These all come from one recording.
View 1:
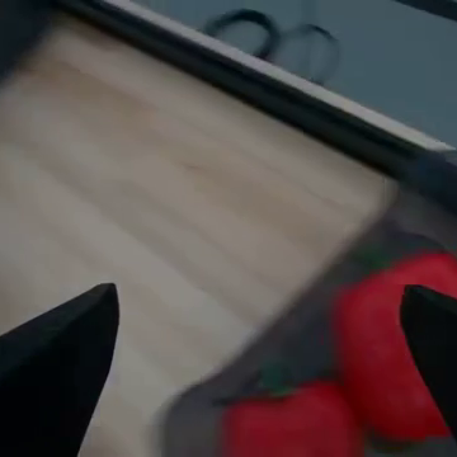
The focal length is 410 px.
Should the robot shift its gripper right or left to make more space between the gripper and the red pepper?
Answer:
left
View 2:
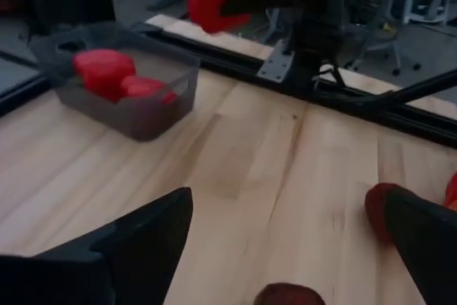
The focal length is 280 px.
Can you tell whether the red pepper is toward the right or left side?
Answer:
left
